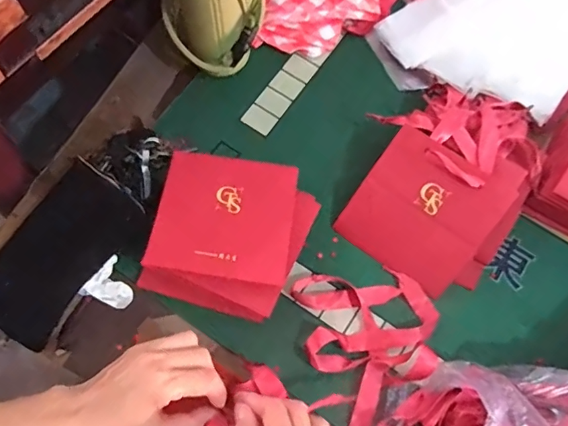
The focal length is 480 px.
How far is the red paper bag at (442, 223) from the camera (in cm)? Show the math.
Endpoints: (514, 161), (423, 291)
Real span: about 17.3 cm
Span in pixels = sqrt((514 - 423)^2 + (291 - 161)^2) = 159 px
Distance = focal length * real span / span in pixels = 480 * 17.3 / 159 = 52.2 cm
